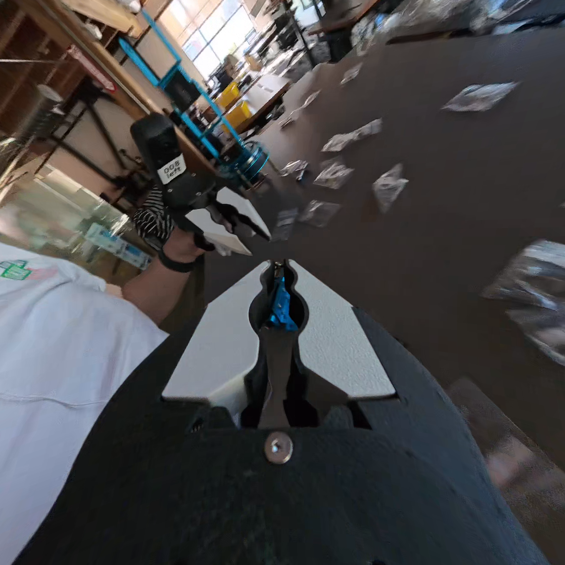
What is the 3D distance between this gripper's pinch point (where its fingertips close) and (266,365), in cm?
14.2

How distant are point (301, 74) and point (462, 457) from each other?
6284 millimetres

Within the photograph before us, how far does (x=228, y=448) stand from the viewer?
5.0 centimetres

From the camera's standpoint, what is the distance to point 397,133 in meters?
0.34

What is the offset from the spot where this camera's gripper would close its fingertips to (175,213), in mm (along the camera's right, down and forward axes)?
(-136, -75, 151)

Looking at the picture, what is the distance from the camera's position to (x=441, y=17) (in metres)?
0.44

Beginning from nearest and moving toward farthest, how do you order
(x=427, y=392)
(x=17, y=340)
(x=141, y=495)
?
(x=141, y=495) → (x=427, y=392) → (x=17, y=340)

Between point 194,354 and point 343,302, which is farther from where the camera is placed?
point 343,302

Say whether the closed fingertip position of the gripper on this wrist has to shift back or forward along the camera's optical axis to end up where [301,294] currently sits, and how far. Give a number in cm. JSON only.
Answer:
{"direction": "back", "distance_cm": 5.1}

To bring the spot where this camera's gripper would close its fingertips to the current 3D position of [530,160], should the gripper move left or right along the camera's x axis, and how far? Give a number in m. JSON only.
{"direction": "right", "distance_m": 0.223}

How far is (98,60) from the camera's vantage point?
255.5 centimetres

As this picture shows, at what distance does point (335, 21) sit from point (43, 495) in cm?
342.1

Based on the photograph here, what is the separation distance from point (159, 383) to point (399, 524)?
0.204 ft

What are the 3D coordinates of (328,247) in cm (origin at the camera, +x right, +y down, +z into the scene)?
(5.9, -4.4, 30.3)

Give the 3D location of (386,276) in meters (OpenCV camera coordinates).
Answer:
(0.103, -0.006, 0.234)

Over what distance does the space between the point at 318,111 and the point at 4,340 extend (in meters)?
0.66

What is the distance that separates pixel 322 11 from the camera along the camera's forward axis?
10.894 ft

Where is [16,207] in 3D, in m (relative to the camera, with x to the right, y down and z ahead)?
(-2.806, -0.787, 2.502)

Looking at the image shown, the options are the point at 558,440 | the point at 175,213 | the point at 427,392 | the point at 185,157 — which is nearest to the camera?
the point at 427,392

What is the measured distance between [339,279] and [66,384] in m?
0.28

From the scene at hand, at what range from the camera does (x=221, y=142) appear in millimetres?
2874

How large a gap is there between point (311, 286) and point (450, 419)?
0.07 m

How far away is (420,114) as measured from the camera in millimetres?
335

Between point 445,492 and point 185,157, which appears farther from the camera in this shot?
point 185,157

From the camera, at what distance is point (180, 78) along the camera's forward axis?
380mm

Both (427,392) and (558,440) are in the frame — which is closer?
(427,392)

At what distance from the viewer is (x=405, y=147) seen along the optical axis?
1.040 ft
